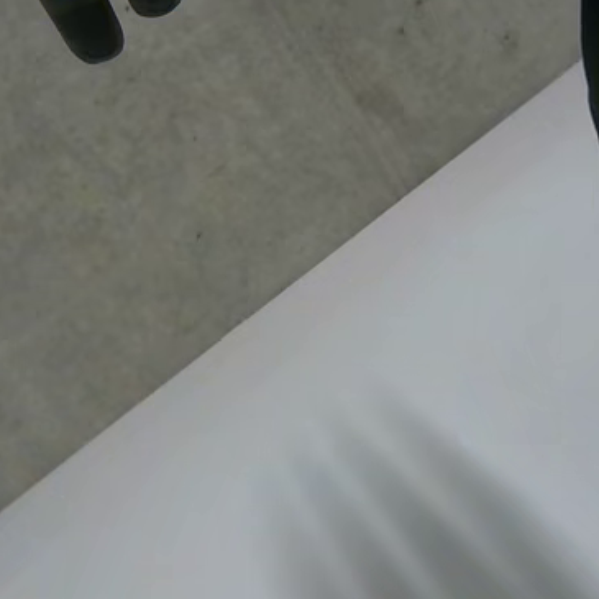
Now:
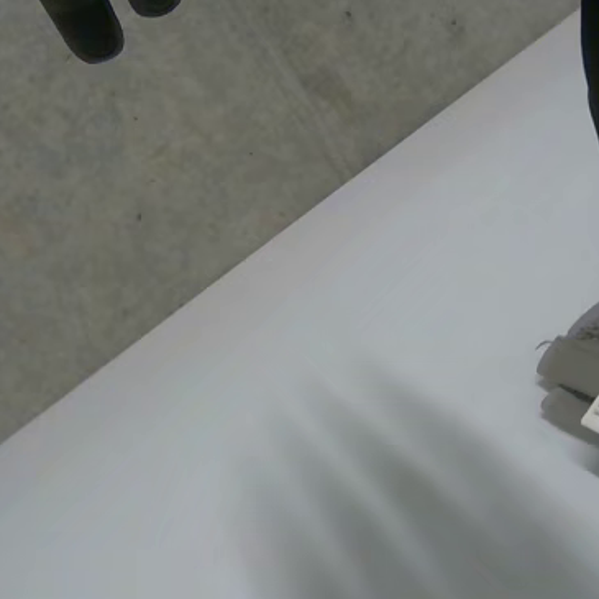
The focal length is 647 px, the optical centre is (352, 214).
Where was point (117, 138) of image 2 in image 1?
[177, 158]
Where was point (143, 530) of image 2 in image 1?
[221, 551]
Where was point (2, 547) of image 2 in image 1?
[77, 562]
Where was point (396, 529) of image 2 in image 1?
[488, 558]
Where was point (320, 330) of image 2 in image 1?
[388, 350]
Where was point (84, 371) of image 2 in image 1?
[146, 387]
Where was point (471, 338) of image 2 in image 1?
[551, 361]
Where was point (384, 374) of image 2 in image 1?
[460, 397]
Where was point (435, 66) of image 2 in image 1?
[488, 80]
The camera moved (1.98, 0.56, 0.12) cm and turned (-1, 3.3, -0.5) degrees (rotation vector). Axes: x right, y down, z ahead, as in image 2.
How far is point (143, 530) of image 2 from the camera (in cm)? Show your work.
Match in image 1: (221, 551)
Lens distortion: small
Corrected for the turn = (221, 551) rotated by (1, -3.3, 0.5) degrees = (180, 540)
Disparity in x = 180 - 143 = 37 px
Pixels from centre = 180 - 352 = -172 px
Depth = (focal length * move right - pixels from centre * move ahead) / disparity = (647 * 1.98 - (-172) * 0.12) / 37 = (1281.06 - (-20.64)) / 37 = 1301.7 / 37 = 35.2 cm
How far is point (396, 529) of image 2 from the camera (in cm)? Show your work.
Match in image 1: (488, 558)
Lens distortion: small
Corrected for the turn = (488, 558) rotated by (1, -3.3, 0.5) degrees = (446, 541)
Disparity in x = 446 - 396 = 50 px
Pixels from centre = 446 - 352 = 94 px
Depth = (focal length * move right - pixels from centre * move ahead) / disparity = (647 * 1.98 - 94 * 0.12) / 50 = (1281.06 - 11.28) / 50 = 1269.78 / 50 = 25.4 cm
